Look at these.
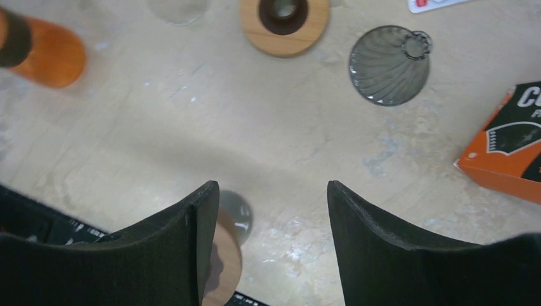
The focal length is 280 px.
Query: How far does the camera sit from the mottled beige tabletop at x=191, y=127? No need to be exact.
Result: 39 centimeters
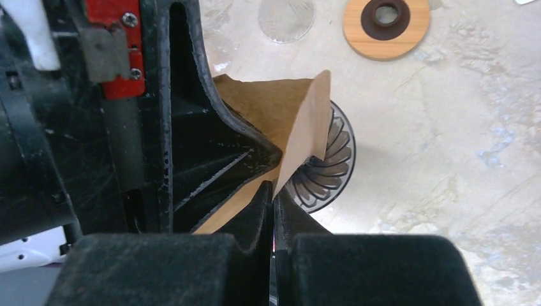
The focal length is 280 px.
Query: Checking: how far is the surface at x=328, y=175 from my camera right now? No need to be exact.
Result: 24 centimeters
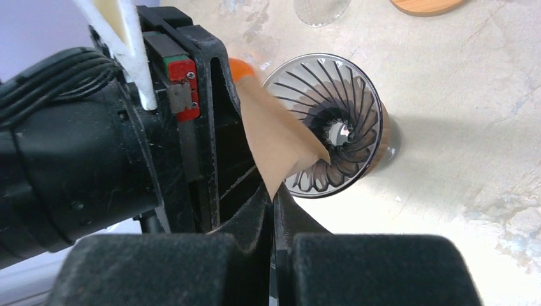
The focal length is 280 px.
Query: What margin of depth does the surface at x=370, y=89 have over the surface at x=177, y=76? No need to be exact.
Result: 11 centimeters
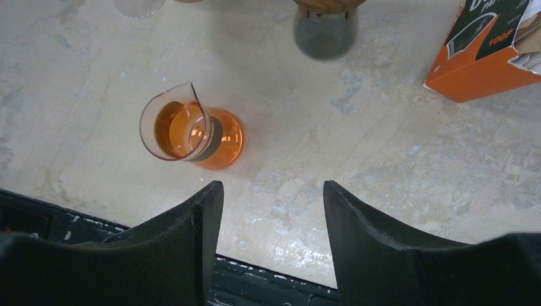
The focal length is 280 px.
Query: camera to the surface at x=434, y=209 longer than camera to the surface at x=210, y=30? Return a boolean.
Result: false
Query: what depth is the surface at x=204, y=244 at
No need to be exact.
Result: 11 centimeters
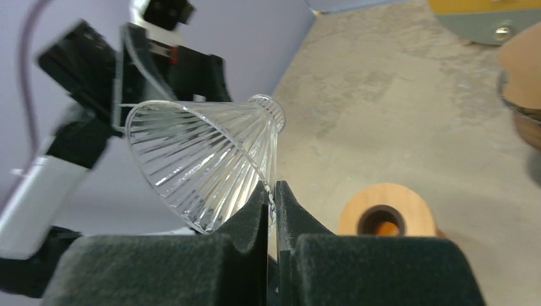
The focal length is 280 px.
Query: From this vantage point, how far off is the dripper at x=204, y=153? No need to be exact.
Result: 17 centimeters
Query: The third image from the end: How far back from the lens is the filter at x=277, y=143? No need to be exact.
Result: 14 centimeters
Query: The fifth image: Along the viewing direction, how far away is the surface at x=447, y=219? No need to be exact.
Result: 42 centimeters
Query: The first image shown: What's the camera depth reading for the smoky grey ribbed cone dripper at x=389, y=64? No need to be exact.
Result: 37 centimeters
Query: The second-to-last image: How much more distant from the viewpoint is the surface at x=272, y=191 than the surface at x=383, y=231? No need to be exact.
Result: 31 centimeters
